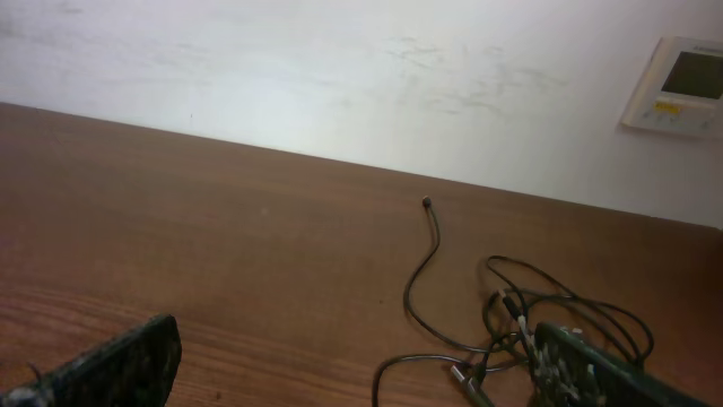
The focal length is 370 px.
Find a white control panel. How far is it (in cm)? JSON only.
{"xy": [678, 84], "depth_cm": 50.9}
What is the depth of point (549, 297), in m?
0.386
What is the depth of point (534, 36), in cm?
51.3
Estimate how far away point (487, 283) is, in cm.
39.7
